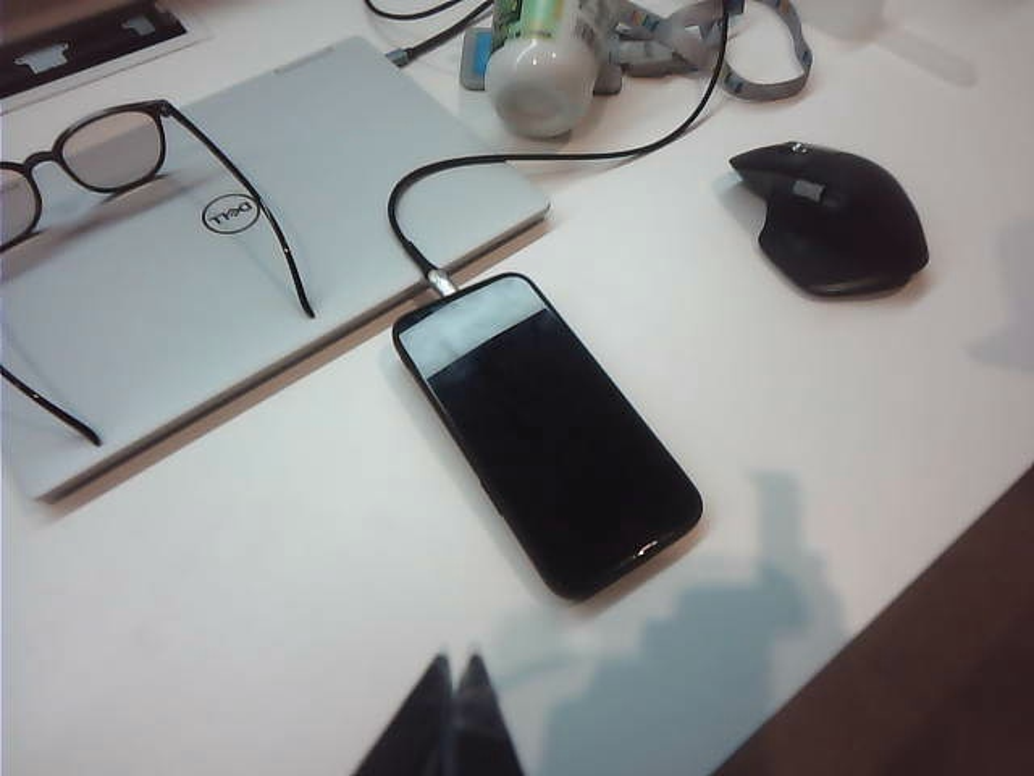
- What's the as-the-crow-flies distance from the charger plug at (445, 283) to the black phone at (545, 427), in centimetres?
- 10 cm
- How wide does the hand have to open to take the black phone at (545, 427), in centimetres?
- 8 cm
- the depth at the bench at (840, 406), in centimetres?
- 37 cm
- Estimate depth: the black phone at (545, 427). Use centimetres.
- 34 cm
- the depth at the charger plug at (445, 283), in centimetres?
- 38 cm
